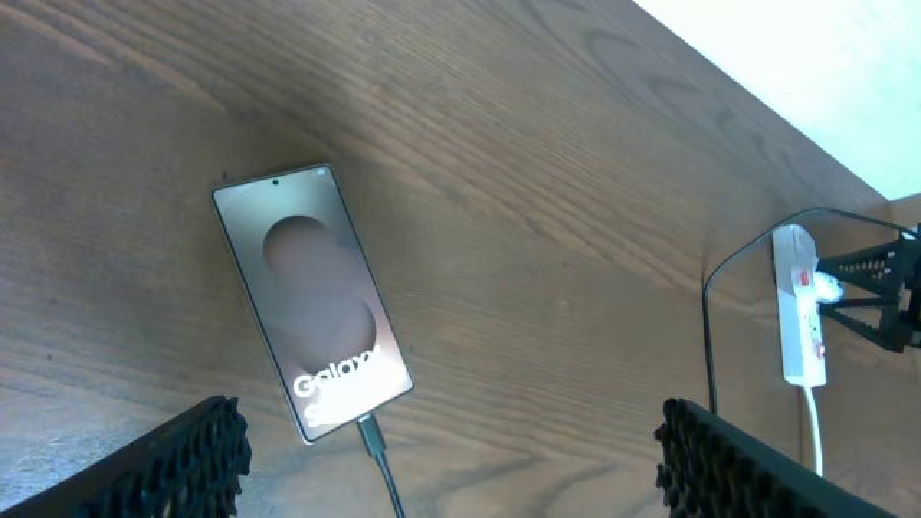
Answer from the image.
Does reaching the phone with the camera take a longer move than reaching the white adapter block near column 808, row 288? No.
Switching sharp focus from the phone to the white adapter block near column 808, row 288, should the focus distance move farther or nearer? Farther.
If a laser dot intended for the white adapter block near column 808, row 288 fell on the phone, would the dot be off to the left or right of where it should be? Left.
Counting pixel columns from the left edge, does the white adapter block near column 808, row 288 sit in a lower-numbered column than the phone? No.
